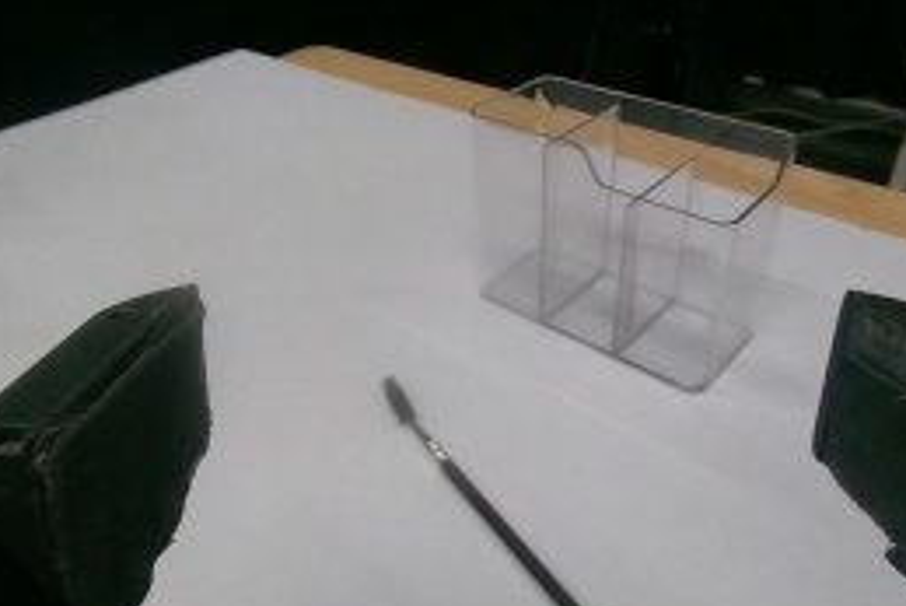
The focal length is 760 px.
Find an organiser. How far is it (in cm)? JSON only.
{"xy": [680, 236], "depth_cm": 29.7}
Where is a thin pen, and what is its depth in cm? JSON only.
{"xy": [397, 401], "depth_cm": 33.6}
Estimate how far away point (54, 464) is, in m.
0.065
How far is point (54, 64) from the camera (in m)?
0.913
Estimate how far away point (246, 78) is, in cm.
70.1
